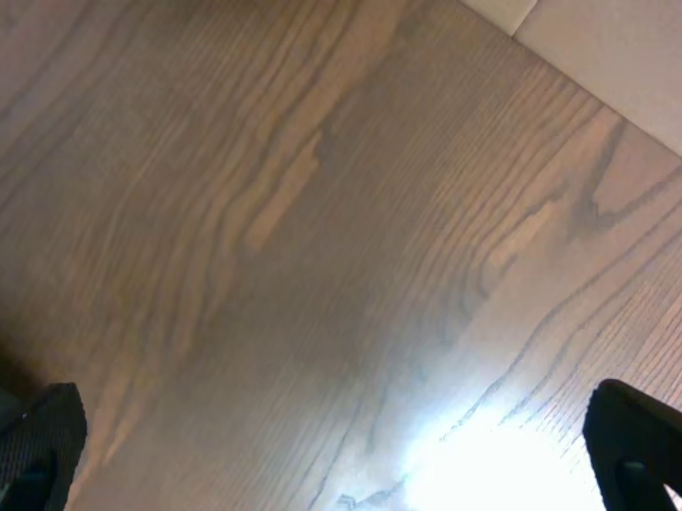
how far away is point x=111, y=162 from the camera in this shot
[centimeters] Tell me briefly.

39.6 centimeters from the camera.

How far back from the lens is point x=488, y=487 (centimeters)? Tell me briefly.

Maybe 39.5 centimeters.

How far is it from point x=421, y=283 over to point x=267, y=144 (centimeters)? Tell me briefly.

I get 17.6 centimeters.

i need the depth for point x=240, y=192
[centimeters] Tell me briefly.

It's roughly 39.3 centimeters from the lens.

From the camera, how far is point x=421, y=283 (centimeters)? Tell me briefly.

That's 39.1 centimeters.

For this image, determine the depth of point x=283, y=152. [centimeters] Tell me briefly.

Depth: 39.1 centimeters.

